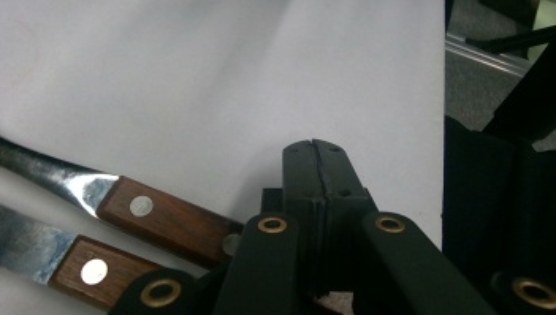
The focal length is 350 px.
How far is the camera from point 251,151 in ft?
0.385

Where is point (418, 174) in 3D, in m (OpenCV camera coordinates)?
(0.051, 0.006, 0.124)

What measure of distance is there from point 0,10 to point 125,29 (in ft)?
0.147

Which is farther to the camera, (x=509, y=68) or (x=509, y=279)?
(x=509, y=68)

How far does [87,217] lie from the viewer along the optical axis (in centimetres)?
9.8

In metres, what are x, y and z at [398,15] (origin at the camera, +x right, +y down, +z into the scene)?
(0.058, -0.068, 0.162)

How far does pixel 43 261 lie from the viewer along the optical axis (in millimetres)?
87

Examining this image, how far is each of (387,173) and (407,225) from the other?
5.6 cm

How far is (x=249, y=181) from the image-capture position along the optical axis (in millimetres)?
112

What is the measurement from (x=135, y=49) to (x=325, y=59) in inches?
2.95

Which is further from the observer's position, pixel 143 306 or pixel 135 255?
pixel 135 255

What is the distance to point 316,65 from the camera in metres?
0.139

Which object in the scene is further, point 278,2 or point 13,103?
point 278,2

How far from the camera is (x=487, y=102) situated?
3.136 feet

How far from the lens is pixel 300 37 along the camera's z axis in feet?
0.476

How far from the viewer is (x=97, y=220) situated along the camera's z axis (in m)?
0.097

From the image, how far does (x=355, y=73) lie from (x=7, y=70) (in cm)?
12.7
